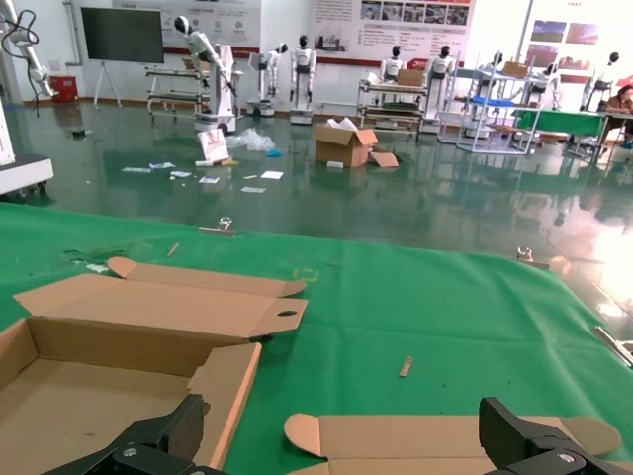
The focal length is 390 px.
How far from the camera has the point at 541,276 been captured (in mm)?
673

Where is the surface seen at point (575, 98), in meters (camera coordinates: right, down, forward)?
(2.970, -1.639, 4.436)

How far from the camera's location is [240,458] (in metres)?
0.33

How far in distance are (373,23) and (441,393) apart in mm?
5153

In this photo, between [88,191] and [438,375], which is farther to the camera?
[88,191]

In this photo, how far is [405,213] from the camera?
284.1 cm

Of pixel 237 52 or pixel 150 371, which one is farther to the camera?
pixel 237 52

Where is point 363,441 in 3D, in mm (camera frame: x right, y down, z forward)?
(42, 187, 357)

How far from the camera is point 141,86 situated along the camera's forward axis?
4984 millimetres

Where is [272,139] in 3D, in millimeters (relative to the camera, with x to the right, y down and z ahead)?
(-532, -1165, 4474)

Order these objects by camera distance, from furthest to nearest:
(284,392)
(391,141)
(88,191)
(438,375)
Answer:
(391,141)
(88,191)
(438,375)
(284,392)

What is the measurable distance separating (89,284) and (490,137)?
495.2cm

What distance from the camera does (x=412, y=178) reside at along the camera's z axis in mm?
3547

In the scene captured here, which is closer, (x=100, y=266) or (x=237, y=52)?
(x=100, y=266)

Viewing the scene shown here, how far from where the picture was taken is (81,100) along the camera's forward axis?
17.126 feet

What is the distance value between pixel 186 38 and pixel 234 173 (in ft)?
5.97

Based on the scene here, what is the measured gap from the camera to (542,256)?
2313mm

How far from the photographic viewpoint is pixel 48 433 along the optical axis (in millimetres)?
330

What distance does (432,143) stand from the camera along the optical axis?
4595 millimetres

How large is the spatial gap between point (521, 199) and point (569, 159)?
1.82 m

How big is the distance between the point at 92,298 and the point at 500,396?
1.600 ft

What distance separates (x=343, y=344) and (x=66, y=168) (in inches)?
134.46

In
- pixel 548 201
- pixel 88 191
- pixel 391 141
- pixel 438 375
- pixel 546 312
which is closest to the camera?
pixel 438 375
